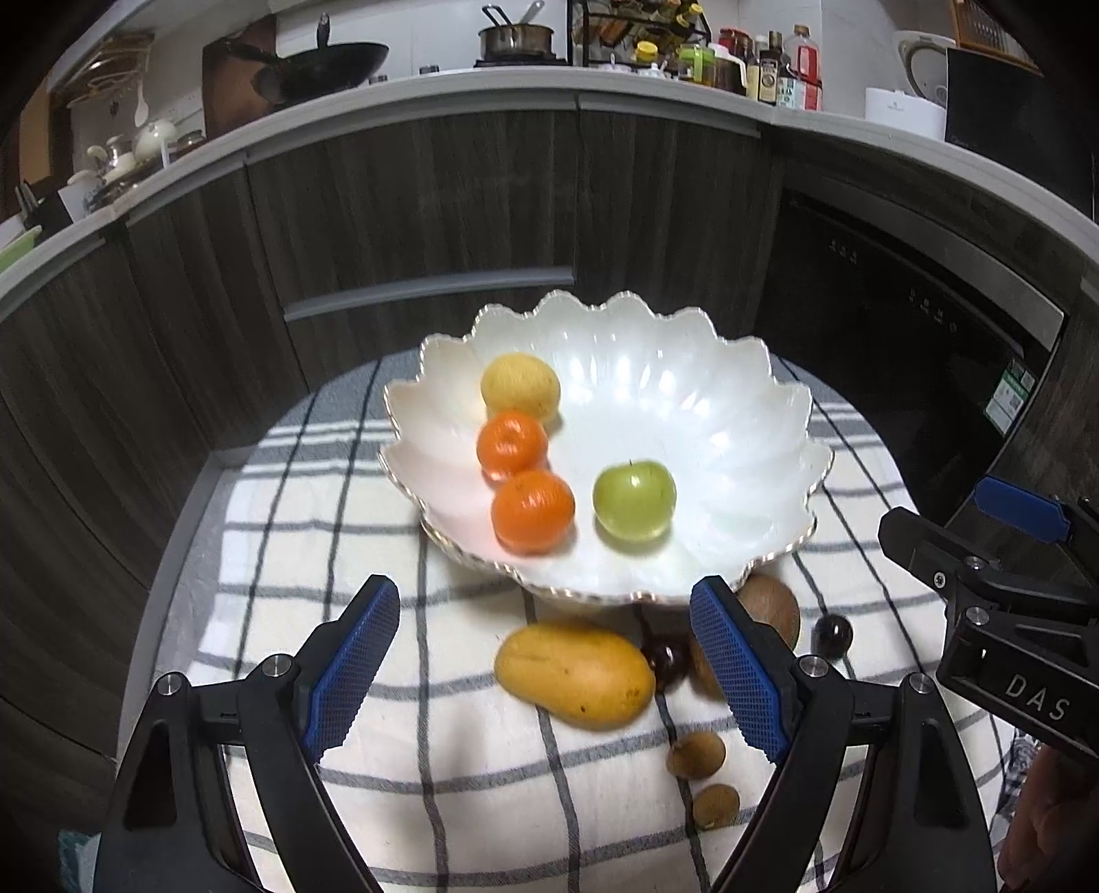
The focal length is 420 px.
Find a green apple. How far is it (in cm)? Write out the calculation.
Pixel: (635, 494)
Edge pixels: (593, 501), (675, 501)
Apparent size = 675 - 593 = 82 px
Actual size ≈ 4.6 cm
Distance from the camera = focal length × actual size / apparent size = 420 × 4.6 / 82 = 23.6 cm
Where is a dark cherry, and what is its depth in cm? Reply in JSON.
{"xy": [665, 652], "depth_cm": 18.2}
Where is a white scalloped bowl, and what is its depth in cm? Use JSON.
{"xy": [650, 385], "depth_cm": 34.4}
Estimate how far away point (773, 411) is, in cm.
27.1
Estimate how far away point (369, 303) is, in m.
0.709
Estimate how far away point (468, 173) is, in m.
0.573
